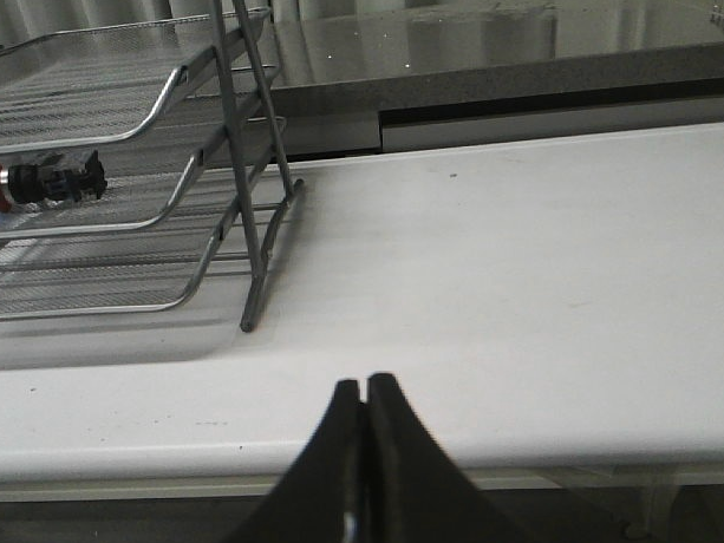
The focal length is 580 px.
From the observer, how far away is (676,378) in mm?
355

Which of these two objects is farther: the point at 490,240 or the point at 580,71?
the point at 580,71

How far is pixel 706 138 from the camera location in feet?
2.164

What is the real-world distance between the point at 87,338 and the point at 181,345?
8.2 centimetres

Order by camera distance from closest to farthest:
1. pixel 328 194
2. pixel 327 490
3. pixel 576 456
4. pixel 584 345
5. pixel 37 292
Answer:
pixel 327 490 < pixel 576 456 < pixel 584 345 < pixel 37 292 < pixel 328 194

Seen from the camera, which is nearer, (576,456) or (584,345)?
(576,456)

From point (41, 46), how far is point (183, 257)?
30.6 cm

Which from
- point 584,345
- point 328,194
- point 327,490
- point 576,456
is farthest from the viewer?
point 328,194

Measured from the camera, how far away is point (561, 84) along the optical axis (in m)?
0.674

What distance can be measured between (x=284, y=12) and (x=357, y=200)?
79.4cm

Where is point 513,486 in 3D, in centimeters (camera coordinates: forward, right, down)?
(34.2, 8.8, 12.5)

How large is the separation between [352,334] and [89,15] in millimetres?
1213

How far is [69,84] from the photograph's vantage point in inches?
20.85

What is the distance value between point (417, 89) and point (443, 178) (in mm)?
123

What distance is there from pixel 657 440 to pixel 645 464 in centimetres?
1.5

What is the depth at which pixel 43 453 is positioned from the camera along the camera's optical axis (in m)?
0.361

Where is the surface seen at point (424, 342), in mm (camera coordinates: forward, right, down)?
(410, 44, 50)

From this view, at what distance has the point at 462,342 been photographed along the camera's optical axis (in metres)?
0.405

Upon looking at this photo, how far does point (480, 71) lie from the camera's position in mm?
674

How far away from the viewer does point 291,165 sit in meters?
0.739

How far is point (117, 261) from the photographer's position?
0.539 meters

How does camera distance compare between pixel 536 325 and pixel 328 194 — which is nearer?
pixel 536 325

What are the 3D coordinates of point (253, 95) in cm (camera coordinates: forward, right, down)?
(53.4, -10.0, -16.3)
